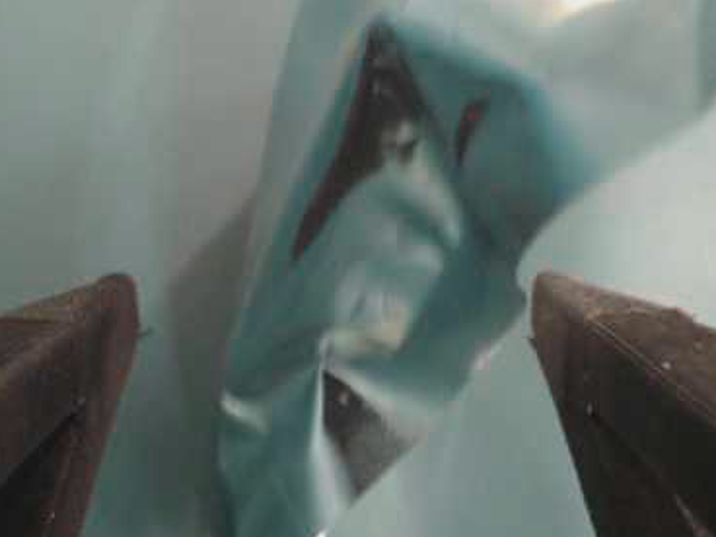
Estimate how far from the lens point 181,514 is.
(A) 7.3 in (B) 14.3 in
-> (A) 7.3 in
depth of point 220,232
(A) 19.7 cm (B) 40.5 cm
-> (A) 19.7 cm
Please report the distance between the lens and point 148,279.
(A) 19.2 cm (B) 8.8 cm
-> (A) 19.2 cm
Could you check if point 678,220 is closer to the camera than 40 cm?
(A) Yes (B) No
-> (A) Yes
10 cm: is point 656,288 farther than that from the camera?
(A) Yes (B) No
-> (A) Yes
